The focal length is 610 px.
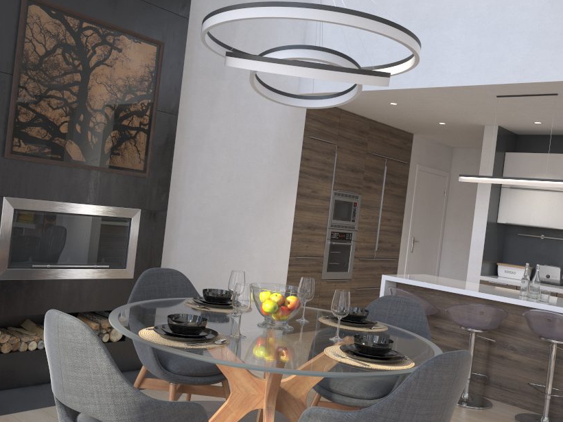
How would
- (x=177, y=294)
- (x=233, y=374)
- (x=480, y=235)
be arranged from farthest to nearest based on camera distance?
(x=480, y=235), (x=177, y=294), (x=233, y=374)

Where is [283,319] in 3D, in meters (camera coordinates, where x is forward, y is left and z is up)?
(2.75, -0.01, -0.49)

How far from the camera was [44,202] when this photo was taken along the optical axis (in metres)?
3.87

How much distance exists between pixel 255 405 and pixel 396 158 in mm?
5391

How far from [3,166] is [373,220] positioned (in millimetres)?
4698

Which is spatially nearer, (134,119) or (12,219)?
(12,219)

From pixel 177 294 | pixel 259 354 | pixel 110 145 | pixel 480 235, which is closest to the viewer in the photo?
pixel 259 354

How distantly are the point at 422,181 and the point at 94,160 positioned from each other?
5237mm

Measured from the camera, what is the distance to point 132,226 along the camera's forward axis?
14.4 ft

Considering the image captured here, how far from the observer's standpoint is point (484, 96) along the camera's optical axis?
532 centimetres

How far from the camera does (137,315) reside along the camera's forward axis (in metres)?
2.70

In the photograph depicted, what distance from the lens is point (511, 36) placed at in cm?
479

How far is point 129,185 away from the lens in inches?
171

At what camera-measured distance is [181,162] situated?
5.10 metres

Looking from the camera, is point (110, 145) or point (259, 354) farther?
point (110, 145)

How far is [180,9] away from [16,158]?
1.69 metres

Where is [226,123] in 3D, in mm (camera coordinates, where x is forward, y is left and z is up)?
(5442, 494, 779)

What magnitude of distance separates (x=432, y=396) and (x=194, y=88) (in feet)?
12.1

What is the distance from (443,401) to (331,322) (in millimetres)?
1007

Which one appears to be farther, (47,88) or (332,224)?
(332,224)

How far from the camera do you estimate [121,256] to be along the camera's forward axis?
4.36m

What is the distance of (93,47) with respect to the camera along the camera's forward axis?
13.2 feet

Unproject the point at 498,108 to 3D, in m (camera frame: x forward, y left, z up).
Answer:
(5.76, -2.05, 0.96)
